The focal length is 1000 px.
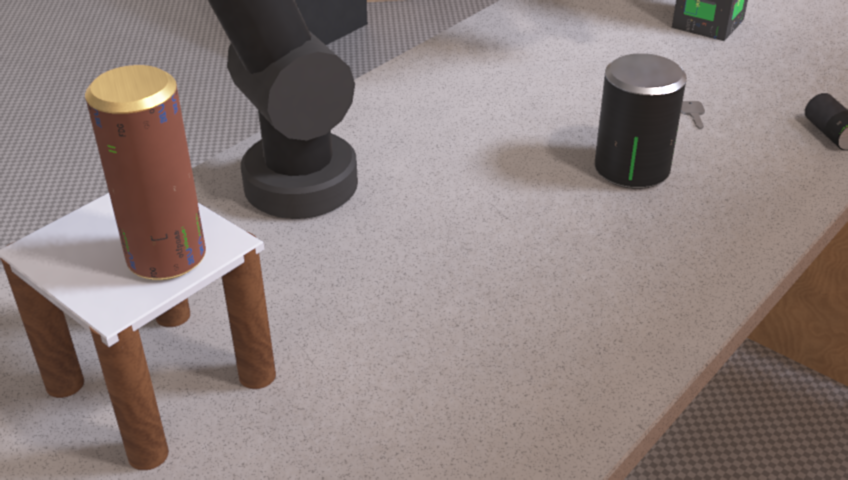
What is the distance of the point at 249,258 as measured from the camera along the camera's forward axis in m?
0.686

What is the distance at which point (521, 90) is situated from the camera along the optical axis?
1113 millimetres

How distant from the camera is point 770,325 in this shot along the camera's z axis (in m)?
1.817

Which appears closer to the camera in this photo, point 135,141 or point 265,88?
point 135,141

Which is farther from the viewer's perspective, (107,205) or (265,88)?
(265,88)

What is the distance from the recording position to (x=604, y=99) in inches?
36.70

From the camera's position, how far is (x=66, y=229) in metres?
0.703

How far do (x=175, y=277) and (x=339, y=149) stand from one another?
329mm

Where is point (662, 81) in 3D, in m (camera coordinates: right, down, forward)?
(0.215, -0.143, 0.904)

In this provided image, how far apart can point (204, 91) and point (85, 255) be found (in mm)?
1995

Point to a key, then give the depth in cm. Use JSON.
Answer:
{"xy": [694, 111], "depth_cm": 106.8}

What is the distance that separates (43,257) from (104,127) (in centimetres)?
14.1

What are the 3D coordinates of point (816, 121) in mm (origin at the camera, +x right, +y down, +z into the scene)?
(403, -122, 1029)

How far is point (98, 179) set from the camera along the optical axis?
2.292 meters

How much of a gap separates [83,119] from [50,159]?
18.2 centimetres

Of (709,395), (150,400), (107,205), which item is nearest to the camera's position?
(150,400)

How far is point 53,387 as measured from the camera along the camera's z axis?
0.748 metres

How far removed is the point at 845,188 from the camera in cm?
96.1
